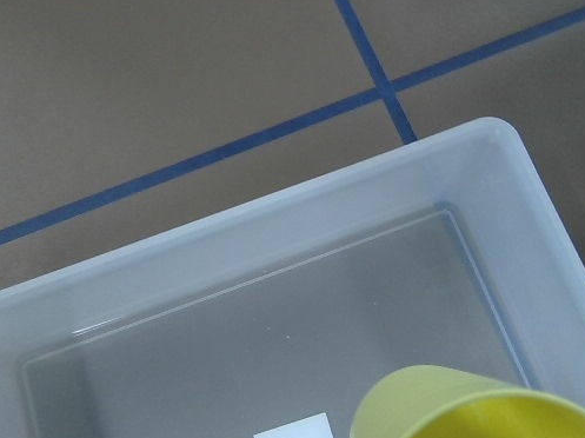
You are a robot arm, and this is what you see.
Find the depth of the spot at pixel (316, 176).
about 36.8cm
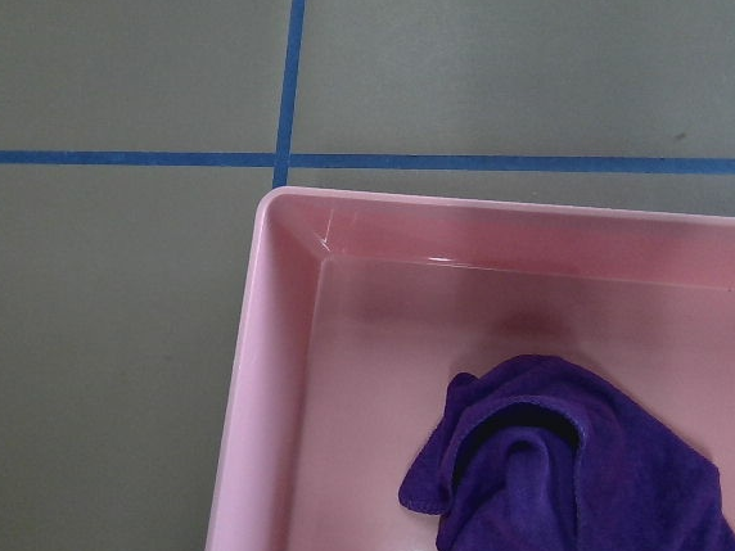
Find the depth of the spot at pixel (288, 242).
about 33.0cm
